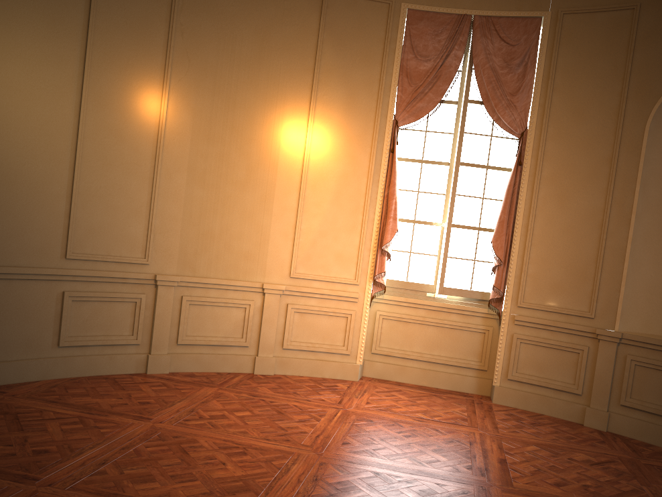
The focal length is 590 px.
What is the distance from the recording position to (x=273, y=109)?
574cm

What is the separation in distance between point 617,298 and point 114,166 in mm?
4478

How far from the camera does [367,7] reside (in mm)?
5910

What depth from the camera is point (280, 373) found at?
584 centimetres

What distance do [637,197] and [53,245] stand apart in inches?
192

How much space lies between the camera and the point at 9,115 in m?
4.40

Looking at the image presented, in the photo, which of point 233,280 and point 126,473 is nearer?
point 126,473

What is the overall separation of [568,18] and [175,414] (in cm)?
489

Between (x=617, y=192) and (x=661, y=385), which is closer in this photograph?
(x=661, y=385)

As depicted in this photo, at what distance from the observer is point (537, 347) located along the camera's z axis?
218 inches

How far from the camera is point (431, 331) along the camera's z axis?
609 cm

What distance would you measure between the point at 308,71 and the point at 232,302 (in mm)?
2337

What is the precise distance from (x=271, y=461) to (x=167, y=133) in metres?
3.07

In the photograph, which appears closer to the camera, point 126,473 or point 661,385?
point 126,473

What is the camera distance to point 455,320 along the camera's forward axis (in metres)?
6.05

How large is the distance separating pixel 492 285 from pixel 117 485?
4094 mm

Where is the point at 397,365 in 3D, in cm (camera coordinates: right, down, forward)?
(70, 122, 615)

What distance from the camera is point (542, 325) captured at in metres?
5.50

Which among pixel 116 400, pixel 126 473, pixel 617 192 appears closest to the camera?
pixel 126 473

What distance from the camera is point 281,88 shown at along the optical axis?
18.9 ft

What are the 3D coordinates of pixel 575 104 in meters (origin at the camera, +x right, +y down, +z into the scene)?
(2.27, -1.33, 5.50)

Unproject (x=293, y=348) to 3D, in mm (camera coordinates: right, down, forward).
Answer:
(-375, 989, 5862)

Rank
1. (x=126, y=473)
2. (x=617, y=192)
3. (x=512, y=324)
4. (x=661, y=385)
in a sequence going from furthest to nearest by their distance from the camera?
1. (x=512, y=324)
2. (x=617, y=192)
3. (x=661, y=385)
4. (x=126, y=473)
